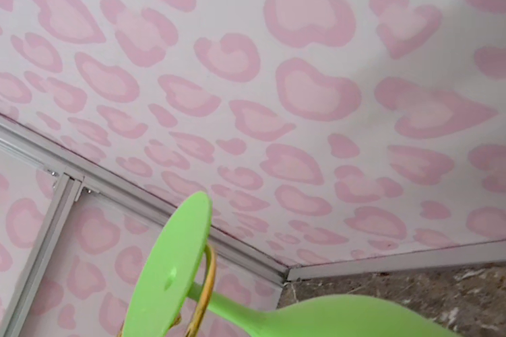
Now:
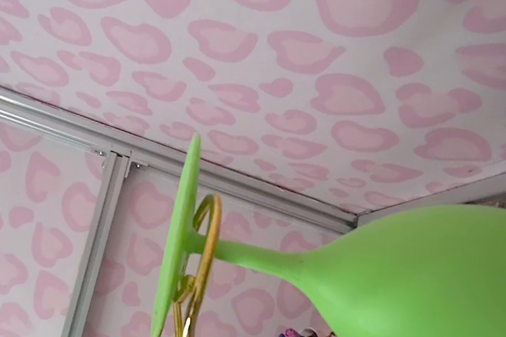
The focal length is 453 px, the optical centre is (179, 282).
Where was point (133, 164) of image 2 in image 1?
[84, 189]
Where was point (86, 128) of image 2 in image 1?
[41, 146]
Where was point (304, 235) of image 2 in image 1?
[239, 279]
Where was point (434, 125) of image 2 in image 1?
[363, 203]
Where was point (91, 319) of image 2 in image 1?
out of view
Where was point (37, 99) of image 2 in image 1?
out of view
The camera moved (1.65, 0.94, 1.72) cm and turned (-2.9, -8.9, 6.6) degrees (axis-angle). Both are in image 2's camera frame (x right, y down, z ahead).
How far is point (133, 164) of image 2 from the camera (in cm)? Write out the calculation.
In image 1: (84, 189)
Lens distortion: small, but non-square pixels can throw off triangulation
Estimated depth ≈ 70.5 cm
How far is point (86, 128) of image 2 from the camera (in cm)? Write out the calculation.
In image 1: (41, 146)
Lens distortion: small, but non-square pixels can throw off triangulation
Estimated depth ≈ 67.5 cm
